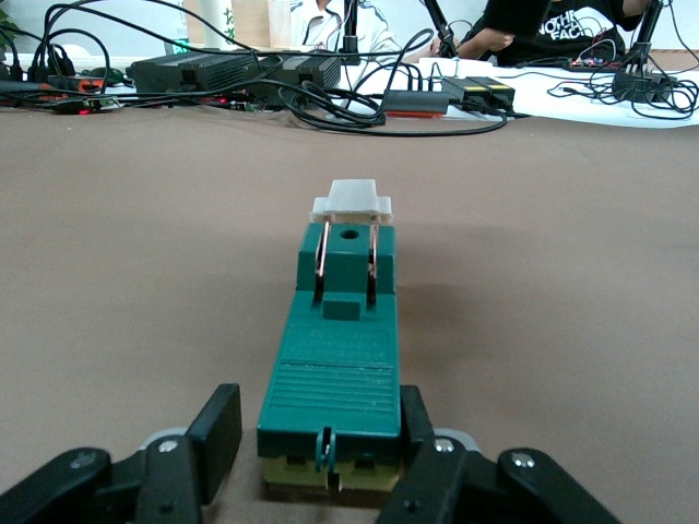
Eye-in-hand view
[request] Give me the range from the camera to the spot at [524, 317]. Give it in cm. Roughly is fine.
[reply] It's roughly 21 cm from the lens.
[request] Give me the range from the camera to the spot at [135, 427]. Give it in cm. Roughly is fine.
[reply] It's roughly 16 cm from the lens.
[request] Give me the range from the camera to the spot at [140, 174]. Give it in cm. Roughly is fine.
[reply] It's roughly 38 cm from the lens.
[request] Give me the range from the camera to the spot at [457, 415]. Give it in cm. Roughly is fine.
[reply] It's roughly 16 cm from the lens.
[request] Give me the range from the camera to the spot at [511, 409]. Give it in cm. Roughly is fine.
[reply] It's roughly 16 cm from the lens.
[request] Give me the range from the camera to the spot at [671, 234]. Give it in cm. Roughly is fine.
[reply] It's roughly 29 cm from the lens.
